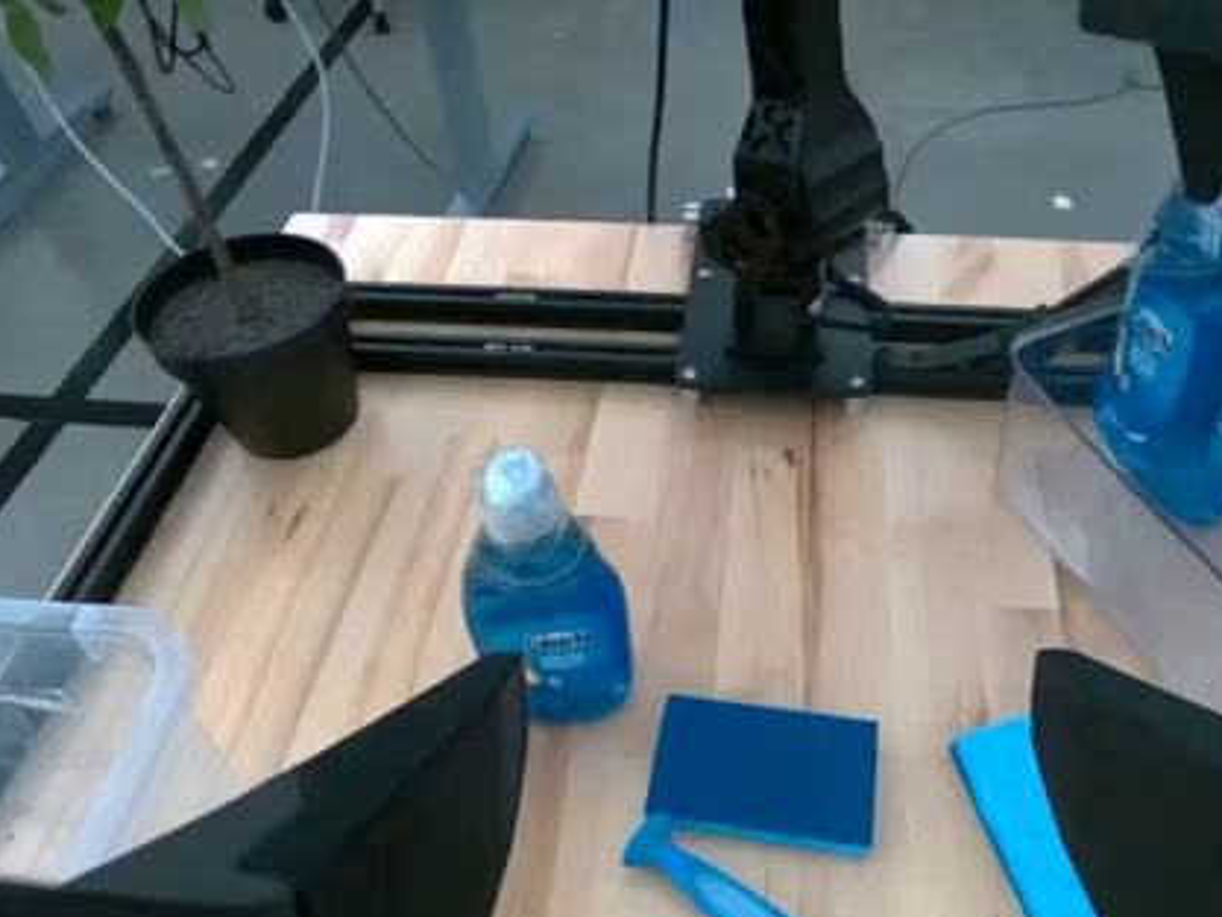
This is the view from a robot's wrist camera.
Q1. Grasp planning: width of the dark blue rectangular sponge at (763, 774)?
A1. About 61 millimeters.

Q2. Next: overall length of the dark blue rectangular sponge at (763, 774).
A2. About 104 millimeters.

